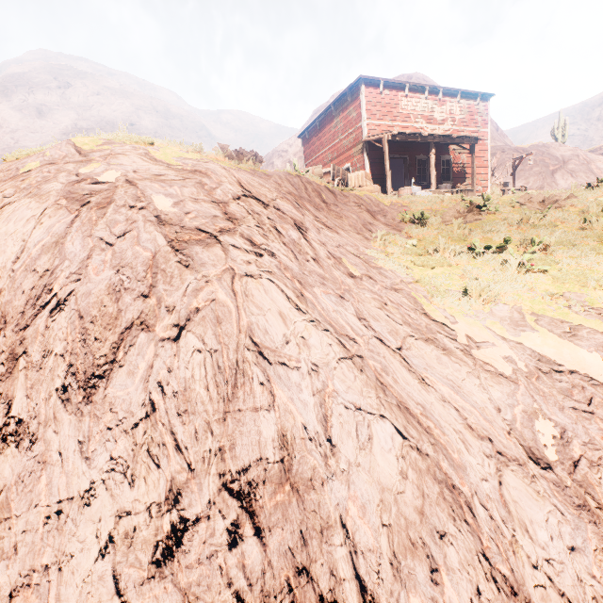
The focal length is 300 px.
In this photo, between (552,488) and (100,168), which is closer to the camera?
(552,488)

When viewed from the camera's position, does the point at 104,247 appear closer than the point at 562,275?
Yes

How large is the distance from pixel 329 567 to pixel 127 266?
2.59 meters

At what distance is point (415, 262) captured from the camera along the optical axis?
568cm

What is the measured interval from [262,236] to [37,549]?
2929 mm

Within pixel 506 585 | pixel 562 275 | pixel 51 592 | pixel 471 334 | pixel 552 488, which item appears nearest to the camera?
pixel 51 592

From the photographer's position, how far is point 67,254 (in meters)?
2.61

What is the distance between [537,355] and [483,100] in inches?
911

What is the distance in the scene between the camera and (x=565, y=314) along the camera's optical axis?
153 inches

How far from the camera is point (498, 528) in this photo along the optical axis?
6.99 feet

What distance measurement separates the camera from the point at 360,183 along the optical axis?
11.8 meters

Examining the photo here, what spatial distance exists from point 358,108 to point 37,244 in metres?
18.0

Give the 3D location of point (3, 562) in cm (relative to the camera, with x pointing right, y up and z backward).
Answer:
(-179, -157, -181)

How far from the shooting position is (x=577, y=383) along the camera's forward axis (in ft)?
10.1

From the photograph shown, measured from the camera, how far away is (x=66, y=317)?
2350mm

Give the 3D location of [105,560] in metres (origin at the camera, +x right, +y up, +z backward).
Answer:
(-1.15, -1.51, -1.76)

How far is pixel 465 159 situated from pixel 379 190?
12.1 m

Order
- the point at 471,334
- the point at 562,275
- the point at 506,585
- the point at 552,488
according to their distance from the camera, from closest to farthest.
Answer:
the point at 506,585
the point at 552,488
the point at 471,334
the point at 562,275

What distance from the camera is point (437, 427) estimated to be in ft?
8.13

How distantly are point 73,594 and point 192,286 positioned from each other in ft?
6.48

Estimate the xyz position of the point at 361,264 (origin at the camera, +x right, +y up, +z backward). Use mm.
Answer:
(915, 569, -4613)

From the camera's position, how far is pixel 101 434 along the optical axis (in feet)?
6.52

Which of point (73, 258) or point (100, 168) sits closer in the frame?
point (73, 258)
